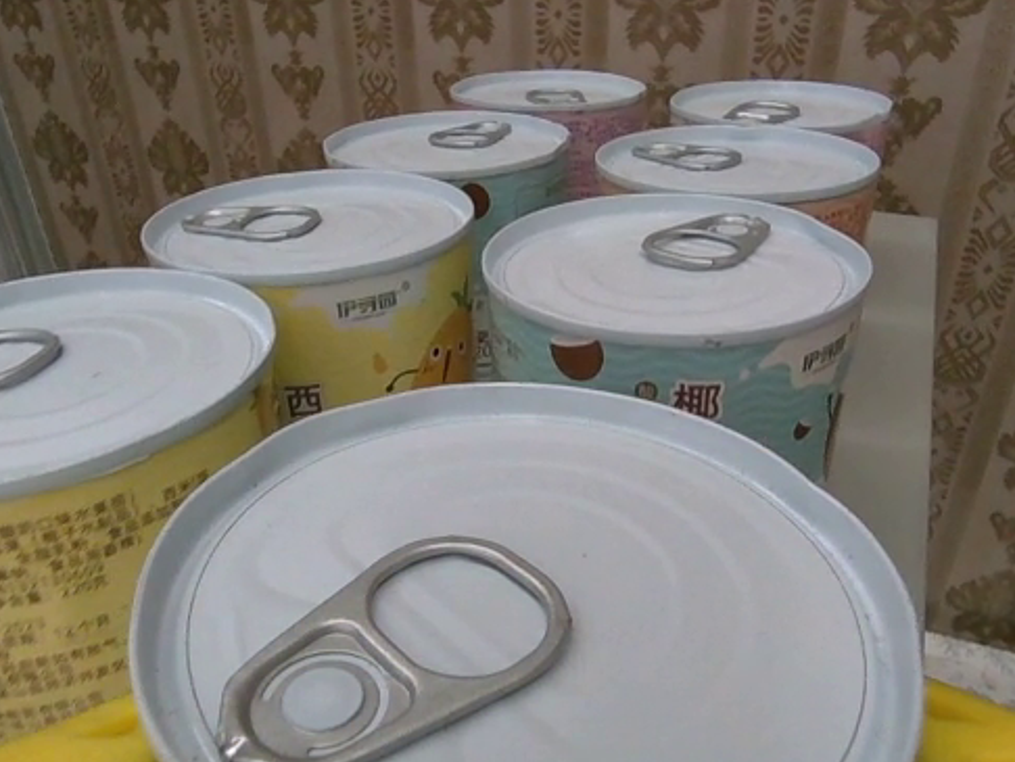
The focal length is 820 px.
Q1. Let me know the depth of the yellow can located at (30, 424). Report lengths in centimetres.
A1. Estimated at 11.5 cm.

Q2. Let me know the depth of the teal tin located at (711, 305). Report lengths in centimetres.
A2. Estimated at 14.2 cm.

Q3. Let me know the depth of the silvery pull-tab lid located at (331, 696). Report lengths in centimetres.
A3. Estimated at 6.7 cm.

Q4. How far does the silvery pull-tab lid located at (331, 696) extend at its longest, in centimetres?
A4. About 3.2 cm, I think.

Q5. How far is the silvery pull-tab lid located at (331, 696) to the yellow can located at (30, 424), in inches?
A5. Best guess: 2.9 in.

